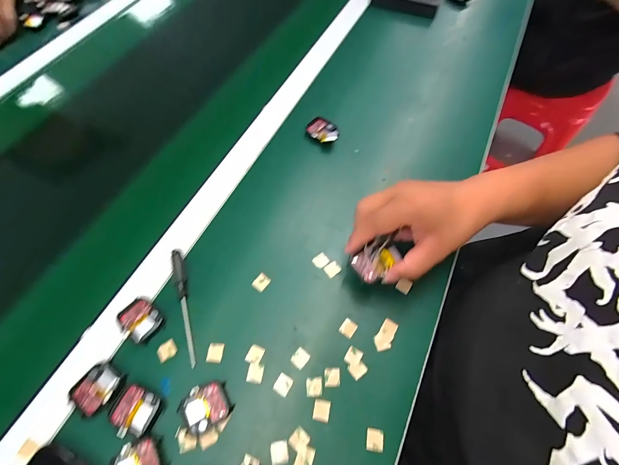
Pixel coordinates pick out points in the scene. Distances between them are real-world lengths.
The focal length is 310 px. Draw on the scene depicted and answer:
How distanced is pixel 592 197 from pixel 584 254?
0.192 ft

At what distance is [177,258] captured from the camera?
1.180 feet

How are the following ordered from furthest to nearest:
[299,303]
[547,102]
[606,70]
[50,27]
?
[547,102] → [606,70] → [50,27] → [299,303]

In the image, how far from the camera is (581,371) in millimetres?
205

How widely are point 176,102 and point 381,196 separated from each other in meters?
1.084

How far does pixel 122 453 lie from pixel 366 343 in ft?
0.816

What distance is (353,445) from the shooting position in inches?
11.33

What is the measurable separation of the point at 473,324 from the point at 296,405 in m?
0.207

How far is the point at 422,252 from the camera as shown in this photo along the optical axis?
0.299 metres

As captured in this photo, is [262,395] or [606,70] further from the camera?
[606,70]

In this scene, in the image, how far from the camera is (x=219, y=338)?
1.083 feet

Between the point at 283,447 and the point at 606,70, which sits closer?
the point at 283,447

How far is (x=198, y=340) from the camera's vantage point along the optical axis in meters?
0.328

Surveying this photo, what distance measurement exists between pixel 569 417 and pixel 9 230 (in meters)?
0.737

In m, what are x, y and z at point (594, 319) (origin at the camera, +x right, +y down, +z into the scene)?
(0.194, 0.059, 0.208)

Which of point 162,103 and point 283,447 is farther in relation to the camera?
point 162,103

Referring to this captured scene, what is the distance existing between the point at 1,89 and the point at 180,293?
0.619 m

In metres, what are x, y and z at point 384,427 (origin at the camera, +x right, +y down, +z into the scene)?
(0.072, 0.188, 0.294)

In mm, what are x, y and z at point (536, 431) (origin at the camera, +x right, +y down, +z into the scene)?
(169, 148, 227)

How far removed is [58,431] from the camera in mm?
284

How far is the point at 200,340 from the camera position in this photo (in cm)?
32.8

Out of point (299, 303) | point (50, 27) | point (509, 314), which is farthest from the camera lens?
point (50, 27)

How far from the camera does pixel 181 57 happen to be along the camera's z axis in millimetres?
992
